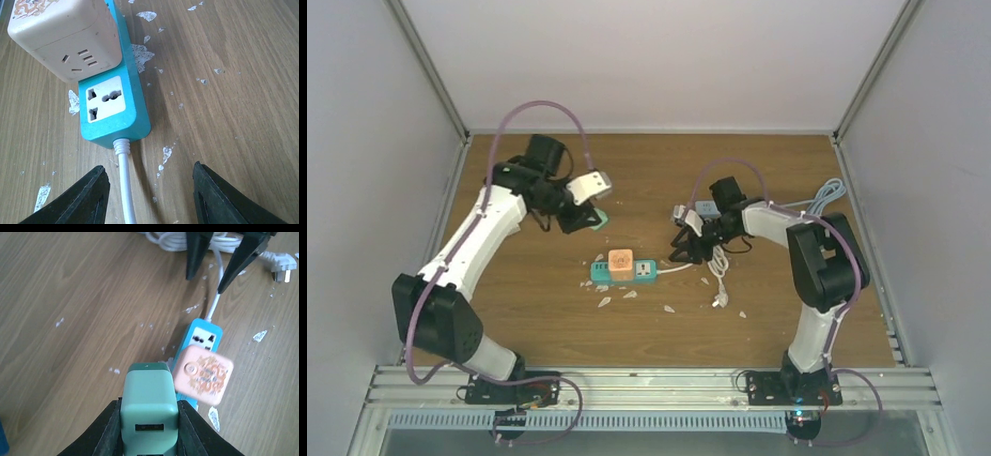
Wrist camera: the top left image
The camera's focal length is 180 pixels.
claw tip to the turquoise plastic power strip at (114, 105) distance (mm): 67
